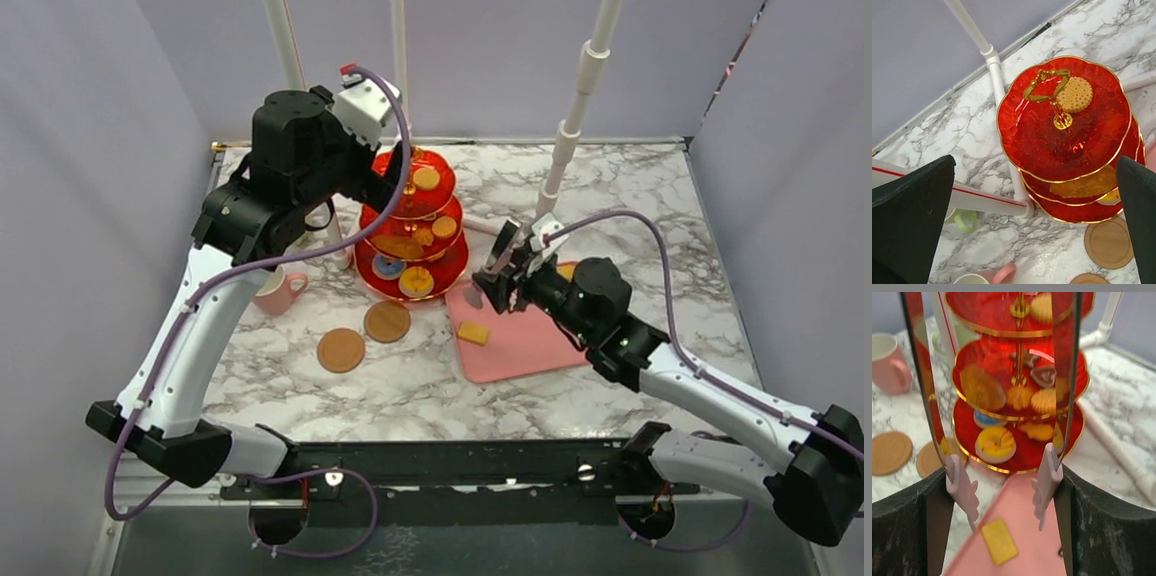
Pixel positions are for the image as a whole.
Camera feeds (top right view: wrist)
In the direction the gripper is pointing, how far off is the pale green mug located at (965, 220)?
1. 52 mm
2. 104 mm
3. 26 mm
2. 104 mm

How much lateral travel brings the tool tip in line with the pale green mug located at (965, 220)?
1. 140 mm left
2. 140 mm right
1. 140 mm left

